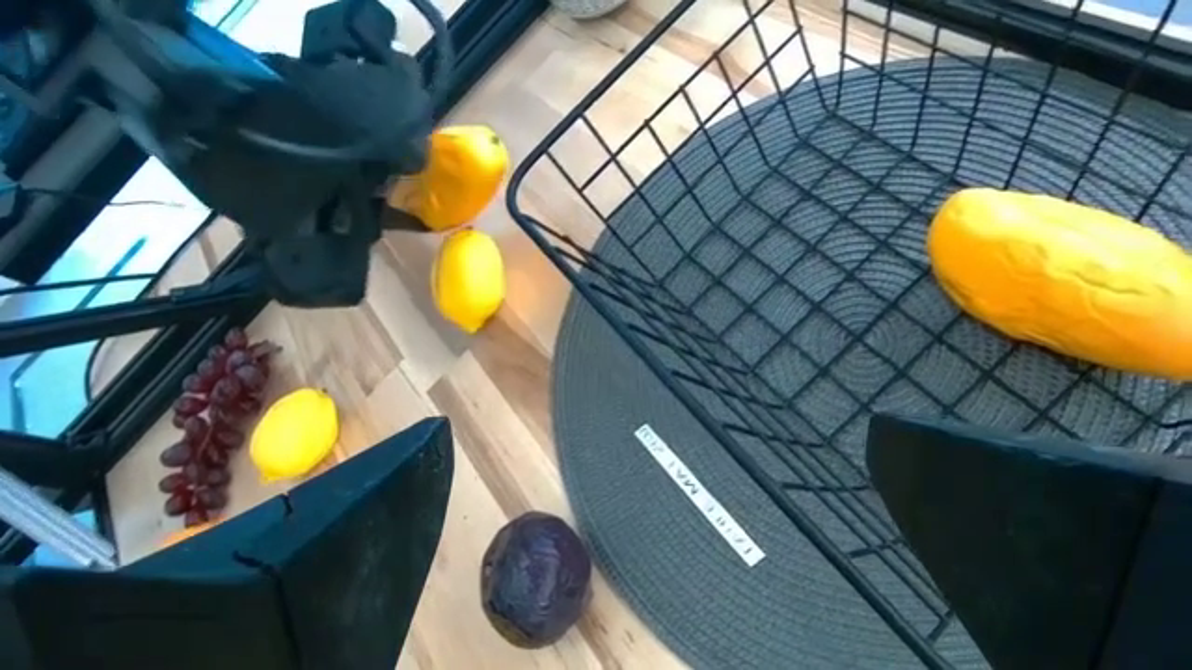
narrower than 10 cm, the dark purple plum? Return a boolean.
true
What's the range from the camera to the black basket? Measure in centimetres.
around 38.2 cm
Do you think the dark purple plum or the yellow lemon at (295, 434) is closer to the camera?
the dark purple plum
